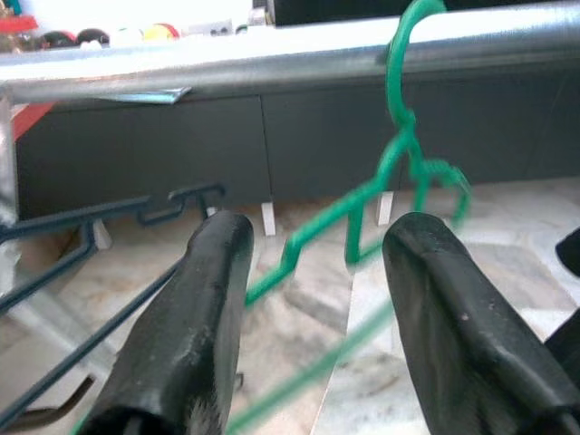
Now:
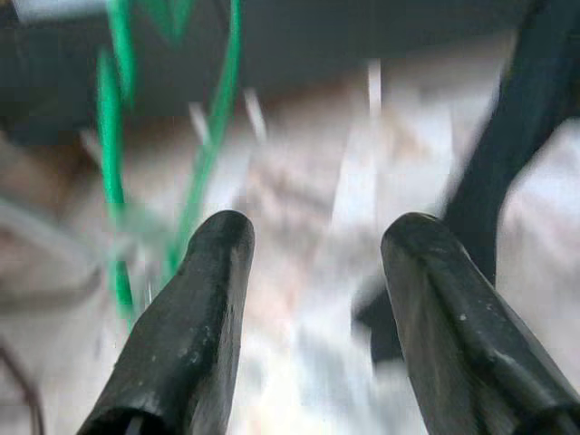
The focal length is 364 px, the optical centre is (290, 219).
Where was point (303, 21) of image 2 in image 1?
[341, 145]
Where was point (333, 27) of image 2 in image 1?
[366, 155]
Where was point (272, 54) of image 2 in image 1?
[305, 169]
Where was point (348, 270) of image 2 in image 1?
[367, 399]
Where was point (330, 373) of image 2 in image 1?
out of view
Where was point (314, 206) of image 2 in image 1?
[326, 320]
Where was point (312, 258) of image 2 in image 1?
[327, 381]
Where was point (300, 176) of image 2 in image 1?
[310, 285]
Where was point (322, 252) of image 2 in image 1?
[337, 375]
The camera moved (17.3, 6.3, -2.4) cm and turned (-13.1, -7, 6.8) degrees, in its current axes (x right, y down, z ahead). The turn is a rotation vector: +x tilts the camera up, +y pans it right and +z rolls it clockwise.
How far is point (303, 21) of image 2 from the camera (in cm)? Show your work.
Same point in image 1: (341, 145)
Lens distortion: small
With the camera's turn undone = (341, 145) rotated by (13.1, 7, -6.8) degrees = (378, 40)
Shift in x = 378 - 303 = 75 px
Pixels from centre = 378 - 290 = 88 px
Depth = (focal length × move right - pixels from centre × move ahead) / shift = (364 × 17.3 - 88 × (-2.4)) / 75 = (6297.2 - (-211.2)) / 75 = 6508.4 / 75 = 86.8 cm
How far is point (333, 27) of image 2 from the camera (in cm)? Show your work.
Same point in image 1: (366, 155)
Lens distortion: small
With the camera's turn undone = (366, 155) rotated by (13.1, 7, -6.8) degrees = (407, 47)
Shift in x = 407 - 333 = 74 px
Pixels from centre = 407 - 290 = 117 px
Depth = (focal length × move right - pixels from centre × move ahead) / shift = (364 × 17.3 - 117 × (-2.4)) / 74 = (6297.2 - (-280.8)) / 74 = 6578 / 74 = 88.9 cm
